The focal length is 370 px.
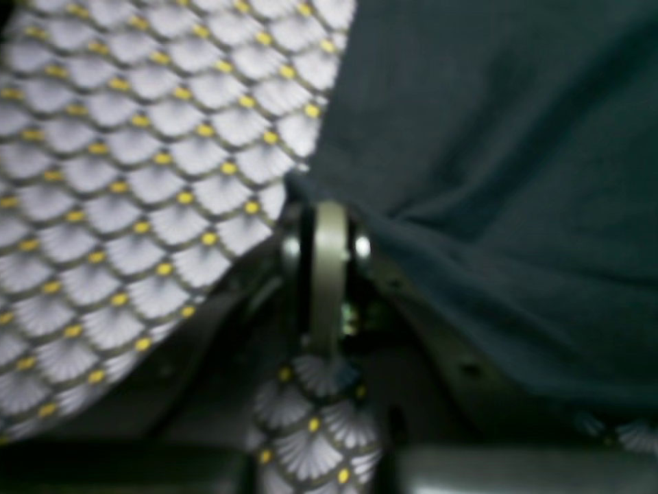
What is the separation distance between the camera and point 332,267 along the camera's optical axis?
0.095m

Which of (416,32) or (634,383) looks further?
(416,32)

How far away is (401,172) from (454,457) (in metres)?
0.172

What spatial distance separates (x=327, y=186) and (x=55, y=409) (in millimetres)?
184

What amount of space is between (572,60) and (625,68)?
1.08 inches

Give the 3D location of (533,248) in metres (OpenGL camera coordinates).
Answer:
(0.102, -0.001, -0.189)

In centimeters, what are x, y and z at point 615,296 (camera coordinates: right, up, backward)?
(13.9, -2.4, -18.5)

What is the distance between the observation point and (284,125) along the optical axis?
20.7 centimetres

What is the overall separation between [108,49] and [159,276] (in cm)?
14.4

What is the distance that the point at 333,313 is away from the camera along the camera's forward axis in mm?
98

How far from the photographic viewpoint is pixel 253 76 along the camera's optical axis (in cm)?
21.3

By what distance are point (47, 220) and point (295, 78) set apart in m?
0.161

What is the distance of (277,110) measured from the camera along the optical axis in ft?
0.683

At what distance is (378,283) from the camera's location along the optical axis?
0.087 meters

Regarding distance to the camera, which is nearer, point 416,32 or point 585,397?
point 585,397

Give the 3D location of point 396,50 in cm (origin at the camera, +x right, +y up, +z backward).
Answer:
(3.8, 11.0, -21.2)

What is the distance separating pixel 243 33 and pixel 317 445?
230 millimetres

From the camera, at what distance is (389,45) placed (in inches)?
8.36

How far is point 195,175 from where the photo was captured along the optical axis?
20.4cm

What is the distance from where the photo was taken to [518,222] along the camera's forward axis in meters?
0.191
